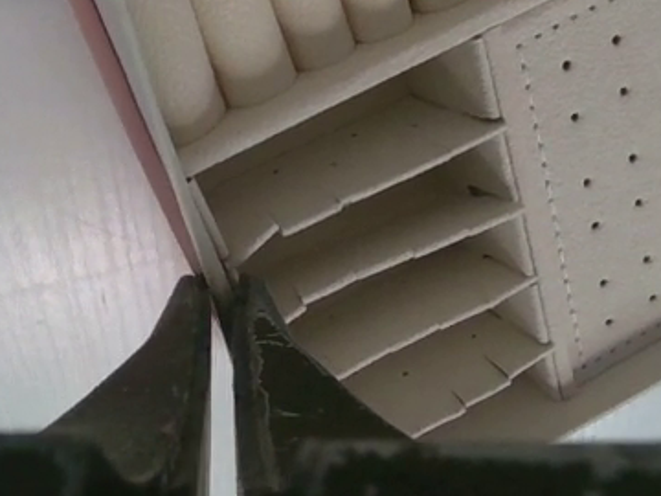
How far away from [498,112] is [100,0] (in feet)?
0.265

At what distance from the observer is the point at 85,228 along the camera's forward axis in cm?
21.6

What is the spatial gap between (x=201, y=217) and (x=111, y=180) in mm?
84

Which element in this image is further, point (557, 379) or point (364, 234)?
point (557, 379)

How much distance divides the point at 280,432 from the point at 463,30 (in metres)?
0.093

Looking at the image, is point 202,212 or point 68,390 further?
point 68,390

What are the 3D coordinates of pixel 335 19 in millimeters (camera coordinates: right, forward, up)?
(1, 141, 41)

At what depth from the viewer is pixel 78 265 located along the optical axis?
22.0 centimetres

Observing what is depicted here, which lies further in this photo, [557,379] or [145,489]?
[557,379]

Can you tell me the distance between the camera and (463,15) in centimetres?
14.7

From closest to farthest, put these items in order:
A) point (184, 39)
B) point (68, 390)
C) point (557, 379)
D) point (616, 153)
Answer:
point (184, 39) → point (616, 153) → point (557, 379) → point (68, 390)

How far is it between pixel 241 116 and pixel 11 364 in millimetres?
131

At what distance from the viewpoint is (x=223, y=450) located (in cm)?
9.2

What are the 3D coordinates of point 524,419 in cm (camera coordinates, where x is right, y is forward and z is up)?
(4.5, 19.7, -4.0)

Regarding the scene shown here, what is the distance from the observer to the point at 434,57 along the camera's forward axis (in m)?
0.157

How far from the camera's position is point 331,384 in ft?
0.307

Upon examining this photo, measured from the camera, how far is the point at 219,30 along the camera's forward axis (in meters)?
0.131

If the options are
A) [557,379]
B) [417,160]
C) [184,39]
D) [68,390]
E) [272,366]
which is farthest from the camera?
[68,390]

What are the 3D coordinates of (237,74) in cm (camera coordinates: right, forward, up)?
(-1.6, 13.6, 3.0)

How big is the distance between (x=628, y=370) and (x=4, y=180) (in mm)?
165

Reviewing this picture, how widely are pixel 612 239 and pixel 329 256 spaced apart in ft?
0.216

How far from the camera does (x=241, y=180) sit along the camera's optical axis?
156 millimetres

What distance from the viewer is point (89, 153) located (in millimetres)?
207
